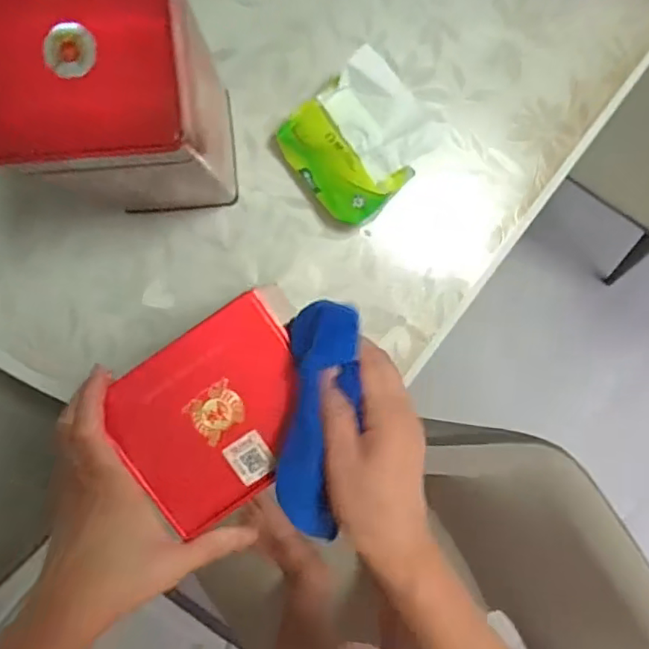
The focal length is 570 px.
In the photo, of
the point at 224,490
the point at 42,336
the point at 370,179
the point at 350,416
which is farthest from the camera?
the point at 42,336

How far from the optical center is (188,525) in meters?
0.359

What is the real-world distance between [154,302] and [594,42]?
1.828 ft

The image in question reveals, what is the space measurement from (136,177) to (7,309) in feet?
0.654

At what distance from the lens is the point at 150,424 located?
0.353 m

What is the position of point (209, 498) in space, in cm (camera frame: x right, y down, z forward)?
(-7.2, 11.0, 36.1)

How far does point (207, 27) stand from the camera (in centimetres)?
60.8

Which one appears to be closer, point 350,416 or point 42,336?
point 350,416

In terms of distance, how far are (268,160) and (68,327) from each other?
28.3cm

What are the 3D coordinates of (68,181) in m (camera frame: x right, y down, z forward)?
(-0.265, -0.148, 0.594)

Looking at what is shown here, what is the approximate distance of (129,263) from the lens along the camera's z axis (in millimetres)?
617

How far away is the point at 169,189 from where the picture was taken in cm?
60.6

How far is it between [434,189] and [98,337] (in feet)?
1.310

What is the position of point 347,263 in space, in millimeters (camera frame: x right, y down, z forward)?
(26, -68, 639)

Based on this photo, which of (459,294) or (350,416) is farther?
(459,294)

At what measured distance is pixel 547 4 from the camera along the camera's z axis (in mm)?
621

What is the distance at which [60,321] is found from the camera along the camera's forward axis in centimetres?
62.1

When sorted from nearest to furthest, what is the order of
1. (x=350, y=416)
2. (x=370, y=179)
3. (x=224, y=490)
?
(x=350, y=416)
(x=224, y=490)
(x=370, y=179)

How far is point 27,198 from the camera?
595 millimetres

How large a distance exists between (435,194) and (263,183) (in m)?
0.187

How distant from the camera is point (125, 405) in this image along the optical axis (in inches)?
13.76

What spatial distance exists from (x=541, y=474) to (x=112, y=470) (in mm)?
474

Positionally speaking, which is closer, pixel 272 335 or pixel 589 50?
pixel 272 335
